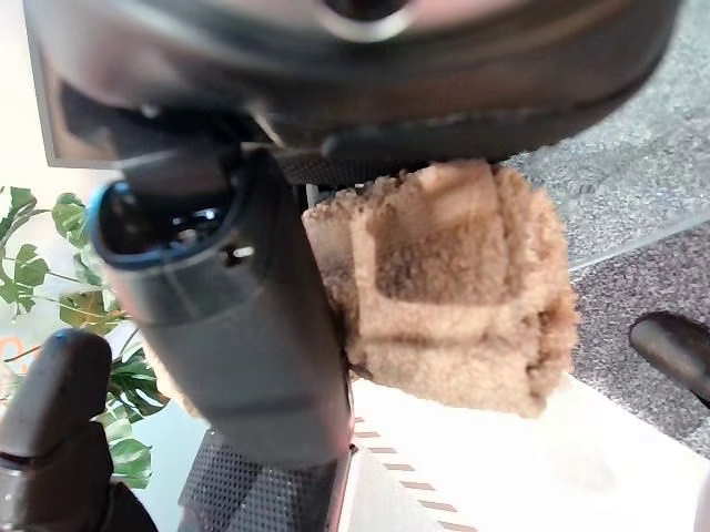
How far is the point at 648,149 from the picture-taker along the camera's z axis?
1.336ft

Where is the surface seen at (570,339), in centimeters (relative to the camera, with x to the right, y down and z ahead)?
(4.9, 1.4, 7.5)

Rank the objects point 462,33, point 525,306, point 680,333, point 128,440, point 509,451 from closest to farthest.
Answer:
point 462,33 < point 525,306 < point 680,333 < point 509,451 < point 128,440

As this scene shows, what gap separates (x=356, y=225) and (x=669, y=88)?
52.3 centimetres

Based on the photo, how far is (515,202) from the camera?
0.227 ft

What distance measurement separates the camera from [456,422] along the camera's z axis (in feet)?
2.25

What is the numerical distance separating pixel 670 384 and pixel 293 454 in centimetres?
55.1

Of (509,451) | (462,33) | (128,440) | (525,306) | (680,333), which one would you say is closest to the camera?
(462,33)

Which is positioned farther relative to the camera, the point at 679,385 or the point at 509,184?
the point at 679,385

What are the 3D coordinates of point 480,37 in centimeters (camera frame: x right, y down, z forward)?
(1.5, -2.8, 3.9)

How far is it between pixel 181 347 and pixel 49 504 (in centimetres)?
10.0

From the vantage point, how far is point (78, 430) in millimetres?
115

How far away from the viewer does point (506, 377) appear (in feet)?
0.23

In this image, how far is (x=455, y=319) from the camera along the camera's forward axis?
7.0 cm

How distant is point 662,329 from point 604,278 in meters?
0.09

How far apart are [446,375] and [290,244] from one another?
0.04 metres

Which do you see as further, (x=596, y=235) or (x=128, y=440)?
(x=128, y=440)

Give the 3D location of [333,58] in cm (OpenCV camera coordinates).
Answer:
(-0.2, -2.7, 4.1)

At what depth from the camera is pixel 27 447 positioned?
0.10 metres

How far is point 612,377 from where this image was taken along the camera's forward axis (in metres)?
0.47

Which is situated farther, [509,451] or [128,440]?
[128,440]

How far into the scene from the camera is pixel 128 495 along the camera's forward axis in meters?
0.13

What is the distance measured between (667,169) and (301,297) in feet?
1.73
